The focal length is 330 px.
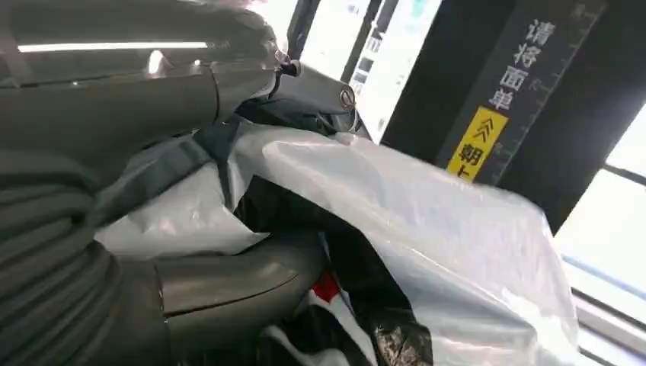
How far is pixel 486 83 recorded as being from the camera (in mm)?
223

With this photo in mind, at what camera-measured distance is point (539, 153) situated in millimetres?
215

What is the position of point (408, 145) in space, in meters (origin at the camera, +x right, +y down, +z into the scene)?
(0.065, -0.030, 0.249)

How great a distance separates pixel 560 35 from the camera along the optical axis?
0.204 metres

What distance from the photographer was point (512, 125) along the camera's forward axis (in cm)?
21.9

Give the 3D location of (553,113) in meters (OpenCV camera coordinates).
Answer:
(0.148, -0.046, 0.210)

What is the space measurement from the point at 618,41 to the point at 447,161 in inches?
4.61

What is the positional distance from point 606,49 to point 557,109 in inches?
1.60

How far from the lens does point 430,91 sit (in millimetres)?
238

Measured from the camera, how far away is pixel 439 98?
236mm

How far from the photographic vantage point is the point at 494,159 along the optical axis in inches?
8.88

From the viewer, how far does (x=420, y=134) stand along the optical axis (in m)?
0.244

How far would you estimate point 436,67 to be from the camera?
0.235 metres

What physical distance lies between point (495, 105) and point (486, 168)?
0.140 feet

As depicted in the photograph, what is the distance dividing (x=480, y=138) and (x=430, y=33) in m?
0.082

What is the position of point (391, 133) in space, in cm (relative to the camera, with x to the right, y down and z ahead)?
(5.4, -4.0, 25.3)

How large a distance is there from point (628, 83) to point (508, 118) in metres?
0.065

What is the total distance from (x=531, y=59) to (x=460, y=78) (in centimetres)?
4.3
